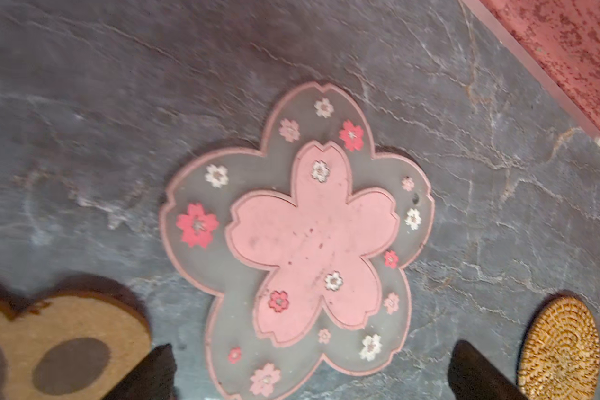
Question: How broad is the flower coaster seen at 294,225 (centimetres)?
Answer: 14.7

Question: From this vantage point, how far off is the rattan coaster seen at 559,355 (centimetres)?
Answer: 26.0

